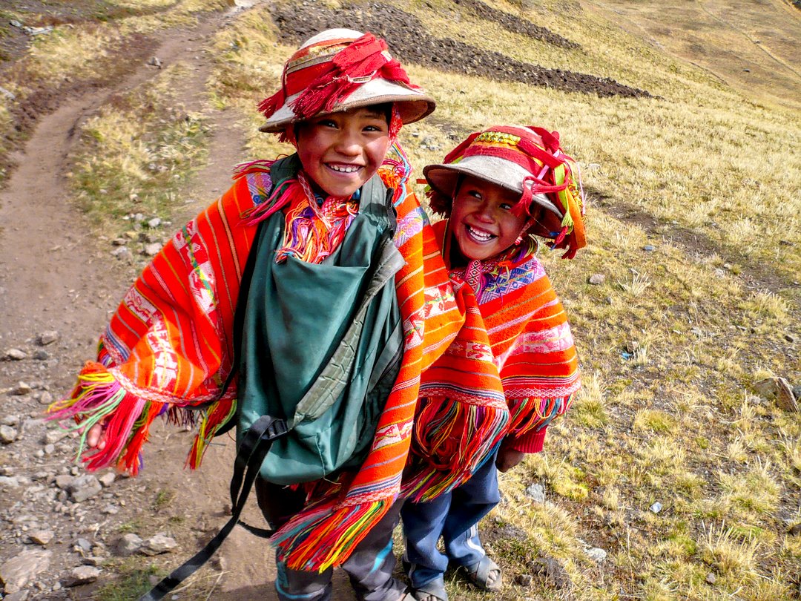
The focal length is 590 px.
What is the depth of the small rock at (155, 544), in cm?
302.5
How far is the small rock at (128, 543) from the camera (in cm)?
300.8
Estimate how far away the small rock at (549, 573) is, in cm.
305.1
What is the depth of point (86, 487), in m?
3.328
